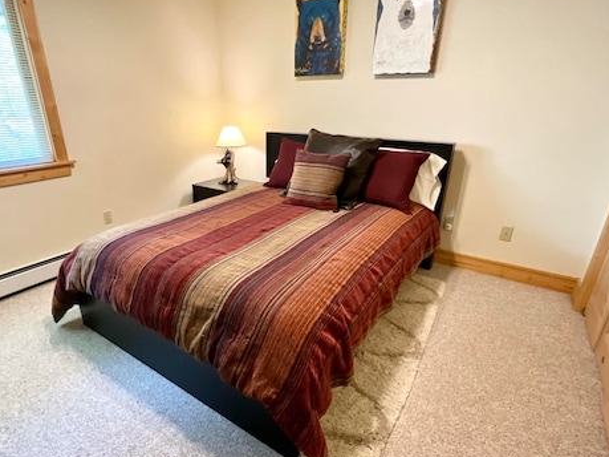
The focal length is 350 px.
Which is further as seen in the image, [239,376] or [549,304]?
[549,304]

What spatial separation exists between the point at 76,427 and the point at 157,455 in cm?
40

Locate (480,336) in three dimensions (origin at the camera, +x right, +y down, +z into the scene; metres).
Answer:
(0.98, 0.62, 2.05)

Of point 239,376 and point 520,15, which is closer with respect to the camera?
point 239,376

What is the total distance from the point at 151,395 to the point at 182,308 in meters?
0.56

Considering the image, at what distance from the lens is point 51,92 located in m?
2.26

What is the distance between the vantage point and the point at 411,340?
1974mm

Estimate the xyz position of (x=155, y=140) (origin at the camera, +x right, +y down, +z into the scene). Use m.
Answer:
(-1.36, -0.79, 3.05)

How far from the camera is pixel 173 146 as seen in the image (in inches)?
127

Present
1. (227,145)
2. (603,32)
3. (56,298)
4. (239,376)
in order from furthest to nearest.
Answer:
(227,145)
(603,32)
(56,298)
(239,376)

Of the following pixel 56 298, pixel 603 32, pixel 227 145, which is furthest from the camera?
pixel 227 145

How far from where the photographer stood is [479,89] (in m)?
2.49

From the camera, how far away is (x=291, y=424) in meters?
1.12

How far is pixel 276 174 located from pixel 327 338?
184cm

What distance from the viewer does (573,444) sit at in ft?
4.76

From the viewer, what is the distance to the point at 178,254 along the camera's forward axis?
152 cm

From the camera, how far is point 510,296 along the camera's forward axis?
2478mm

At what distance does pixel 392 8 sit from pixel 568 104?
129 centimetres

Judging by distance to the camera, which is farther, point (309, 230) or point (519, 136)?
point (519, 136)

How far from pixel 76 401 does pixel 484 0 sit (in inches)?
127

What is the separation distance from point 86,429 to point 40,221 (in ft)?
5.44

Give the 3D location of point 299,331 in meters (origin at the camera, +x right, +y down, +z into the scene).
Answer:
(-0.02, 0.35, 1.16)

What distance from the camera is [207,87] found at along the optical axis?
11.2 ft
